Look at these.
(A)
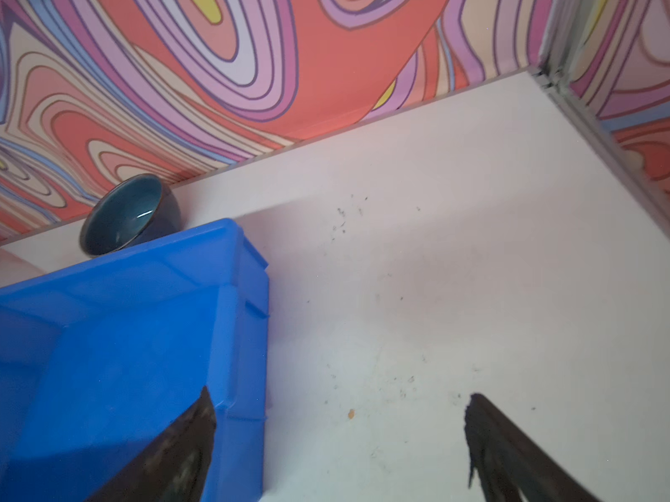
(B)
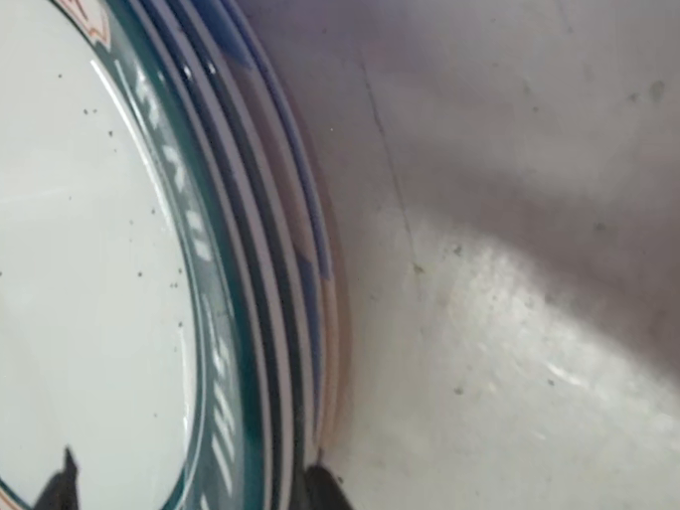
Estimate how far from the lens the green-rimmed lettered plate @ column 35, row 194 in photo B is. Roughly 6.8 in.
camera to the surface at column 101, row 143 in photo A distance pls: Roughly 19.6 in.
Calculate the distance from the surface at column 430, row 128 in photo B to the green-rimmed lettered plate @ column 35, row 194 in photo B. Roughly 4.3 in.
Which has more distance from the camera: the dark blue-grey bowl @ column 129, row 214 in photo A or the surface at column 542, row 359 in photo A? The dark blue-grey bowl @ column 129, row 214 in photo A.
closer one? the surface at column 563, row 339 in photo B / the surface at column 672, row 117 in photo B The surface at column 672, row 117 in photo B.
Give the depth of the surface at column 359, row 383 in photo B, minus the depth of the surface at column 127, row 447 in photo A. -5.8 in.
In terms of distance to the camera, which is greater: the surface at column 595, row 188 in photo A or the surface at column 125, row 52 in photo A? The surface at column 125, row 52 in photo A.
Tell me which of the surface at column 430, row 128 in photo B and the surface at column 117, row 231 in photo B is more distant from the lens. The surface at column 117, row 231 in photo B.
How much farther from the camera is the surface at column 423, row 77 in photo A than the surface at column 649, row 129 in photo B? 12.9 in.
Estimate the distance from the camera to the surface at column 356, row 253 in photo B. Roughly 5.8 in.
